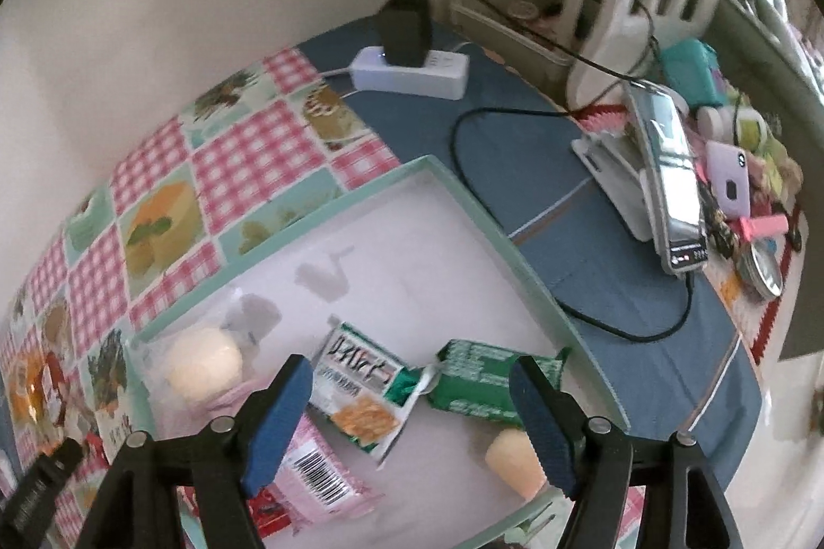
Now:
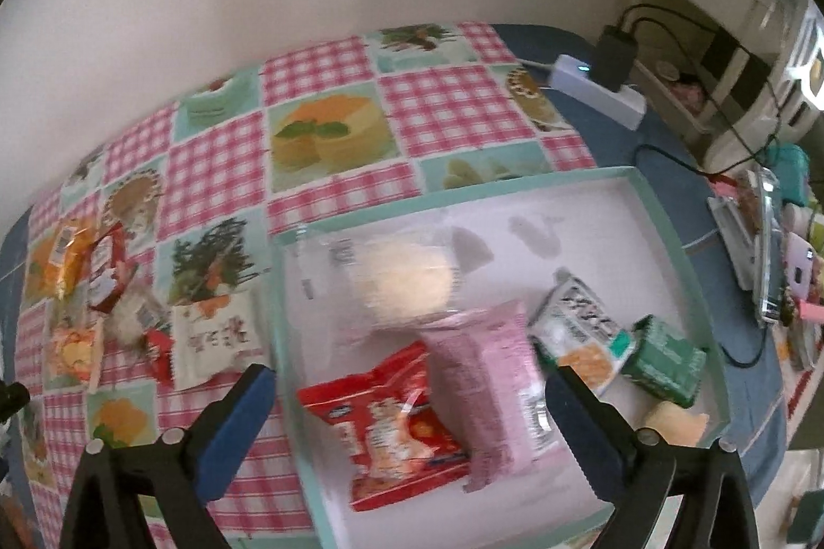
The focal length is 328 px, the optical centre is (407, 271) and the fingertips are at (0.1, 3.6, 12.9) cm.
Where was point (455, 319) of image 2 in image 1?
[228, 396]
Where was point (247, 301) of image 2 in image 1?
[129, 399]
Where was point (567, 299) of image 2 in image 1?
[333, 351]
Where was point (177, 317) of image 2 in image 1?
[99, 419]
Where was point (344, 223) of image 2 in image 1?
[164, 322]
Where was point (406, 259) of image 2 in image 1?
[181, 354]
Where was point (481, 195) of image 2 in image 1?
[264, 255]
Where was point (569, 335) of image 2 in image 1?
[340, 389]
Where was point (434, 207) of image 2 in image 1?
[223, 284]
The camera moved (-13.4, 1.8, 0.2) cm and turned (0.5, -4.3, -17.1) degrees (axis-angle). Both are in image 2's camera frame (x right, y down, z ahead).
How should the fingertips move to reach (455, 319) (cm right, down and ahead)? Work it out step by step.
In image 1: (228, 396)
Lens distortion: too large to triangulate
Depth by eye ≈ 16.5 cm
Right of the camera = (x - centre x) × depth / focal length = (455 - 407) × 16.5 / 328 = 2.4 cm
Down from the camera = (y - centre y) × depth / focal length = (319 - 271) × 16.5 / 328 = 2.4 cm
From the fingertips = (right, down, depth) - fingertips = (2.4, 2.4, 16.5) - (0.1, 3.6, 12.9) = (2.3, -1.2, 3.6) cm
Between the fingers? no
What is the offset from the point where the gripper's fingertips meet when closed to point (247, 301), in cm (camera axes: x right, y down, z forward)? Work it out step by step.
In image 1: (129, 399)
Lens distortion: too large to triangulate
Depth by eye ≈ 19.6 cm
Right of the camera ≈ -10.5 cm
Down from the camera ≈ 2.0 cm
From the fingertips = (right, down, depth) - fingertips = (-10.5, 2.0, 19.6) - (0.1, 3.6, 12.9) = (-10.6, -1.6, 6.7) cm
Between the fingers? no
